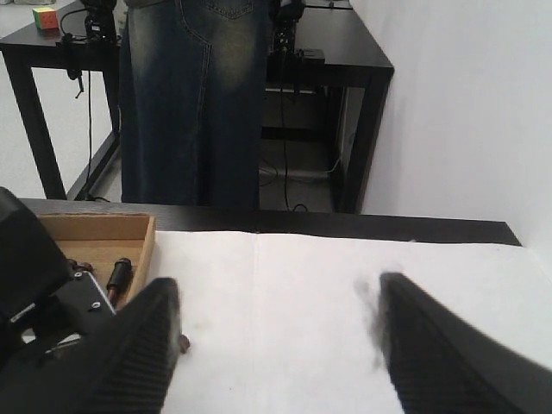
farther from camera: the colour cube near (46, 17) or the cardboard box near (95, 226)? the colour cube
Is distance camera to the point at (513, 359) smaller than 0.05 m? nope
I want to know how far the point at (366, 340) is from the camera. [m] about 0.468 m
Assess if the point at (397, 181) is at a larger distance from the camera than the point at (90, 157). nope
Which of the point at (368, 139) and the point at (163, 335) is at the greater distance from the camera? the point at (368, 139)
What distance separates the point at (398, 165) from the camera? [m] about 1.188 m
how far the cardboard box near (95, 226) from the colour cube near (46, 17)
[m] about 1.081 m
